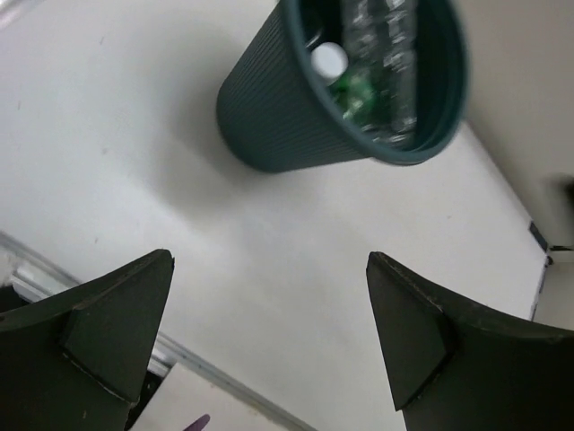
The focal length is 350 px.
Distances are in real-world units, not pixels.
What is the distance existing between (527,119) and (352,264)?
0.51 m

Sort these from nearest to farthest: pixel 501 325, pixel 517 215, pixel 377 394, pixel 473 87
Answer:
pixel 501 325, pixel 377 394, pixel 473 87, pixel 517 215

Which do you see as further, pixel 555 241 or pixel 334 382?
pixel 555 241

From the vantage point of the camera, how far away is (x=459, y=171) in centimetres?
75.5

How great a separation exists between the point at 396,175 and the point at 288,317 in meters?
0.34

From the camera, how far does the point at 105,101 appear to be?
0.42m

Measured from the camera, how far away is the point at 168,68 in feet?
1.50

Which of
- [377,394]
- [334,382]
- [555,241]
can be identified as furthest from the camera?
[555,241]

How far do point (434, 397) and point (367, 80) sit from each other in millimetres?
331

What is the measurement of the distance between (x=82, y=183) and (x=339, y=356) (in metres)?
0.44

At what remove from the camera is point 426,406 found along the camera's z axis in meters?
0.09

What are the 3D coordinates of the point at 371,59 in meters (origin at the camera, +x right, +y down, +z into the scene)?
(0.086, -0.150, 0.330)

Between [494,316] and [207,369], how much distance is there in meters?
0.44

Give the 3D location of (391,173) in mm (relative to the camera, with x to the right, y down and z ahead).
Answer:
(205, -83, 650)

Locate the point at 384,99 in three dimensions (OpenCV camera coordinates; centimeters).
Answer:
(10.5, -12.1, 35.4)

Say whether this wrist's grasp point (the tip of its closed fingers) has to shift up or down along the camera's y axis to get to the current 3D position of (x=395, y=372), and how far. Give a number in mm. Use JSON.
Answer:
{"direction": "down", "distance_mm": 33}

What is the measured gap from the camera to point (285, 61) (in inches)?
11.02

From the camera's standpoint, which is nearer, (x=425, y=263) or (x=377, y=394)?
(x=377, y=394)

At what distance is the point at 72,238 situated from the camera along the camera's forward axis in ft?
1.28

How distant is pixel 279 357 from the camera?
51.0cm

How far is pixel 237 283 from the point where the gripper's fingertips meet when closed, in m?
0.35

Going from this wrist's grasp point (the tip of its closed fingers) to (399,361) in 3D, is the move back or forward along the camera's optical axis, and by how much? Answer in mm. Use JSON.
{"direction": "back", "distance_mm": 41}

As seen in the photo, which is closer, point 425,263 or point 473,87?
point 425,263

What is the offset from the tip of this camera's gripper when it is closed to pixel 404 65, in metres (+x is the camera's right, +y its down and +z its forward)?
(0.120, -0.158, 0.173)

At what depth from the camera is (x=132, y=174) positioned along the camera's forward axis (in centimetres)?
42.8

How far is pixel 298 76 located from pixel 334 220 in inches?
13.28

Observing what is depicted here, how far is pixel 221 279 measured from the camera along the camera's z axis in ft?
1.56
